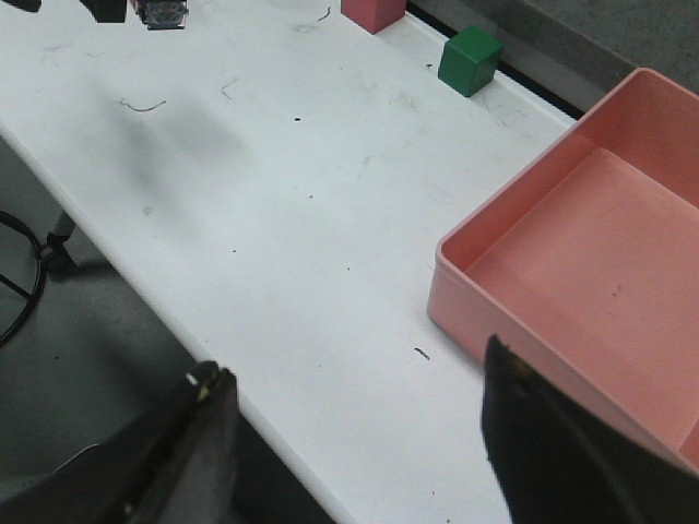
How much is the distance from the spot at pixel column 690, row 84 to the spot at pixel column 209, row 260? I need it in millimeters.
483

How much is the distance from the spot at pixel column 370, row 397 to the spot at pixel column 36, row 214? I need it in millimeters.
1272

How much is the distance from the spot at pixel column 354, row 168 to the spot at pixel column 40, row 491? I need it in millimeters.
503

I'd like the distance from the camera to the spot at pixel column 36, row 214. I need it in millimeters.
1387

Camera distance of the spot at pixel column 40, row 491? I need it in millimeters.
69

